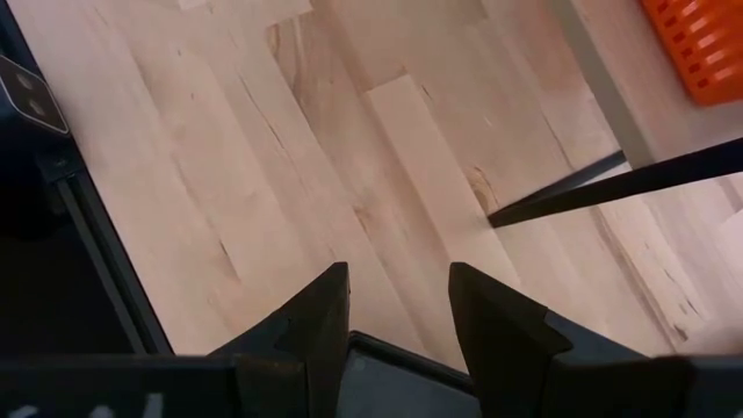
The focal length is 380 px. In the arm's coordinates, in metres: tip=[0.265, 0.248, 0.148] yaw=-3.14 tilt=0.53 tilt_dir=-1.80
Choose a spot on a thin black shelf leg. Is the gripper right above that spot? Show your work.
Thin black shelf leg: pixel (604, 185)
Spot straight below the gripper: (351, 271)
Gap right in the picture ≈ 0.113 m
Gap up in the picture ≈ 0.043 m
Picture right, in the arm's axes = (cos(yaw), sin(yaw)) = (cos(-3.14), sin(-3.14)) = (-1.000, -0.002)
Picture up, in the arm's axes = (-sin(yaw), cos(yaw)) = (0.002, -1.000)
Move = gap right × picture right + gap up × picture up = 0.113 × (-1.000, -0.002) + 0.043 × (0.002, -1.000) = (-0.113, -0.043) m
Target = tip + move = (0.265, 0.248) + (-0.113, -0.043) = (0.152, 0.205) m
Distance to move = √((-0.113)² + (-0.043)²) = 0.121 m
Lined up (within 0.02 m)? 0.121 ≥ 0.02, so no
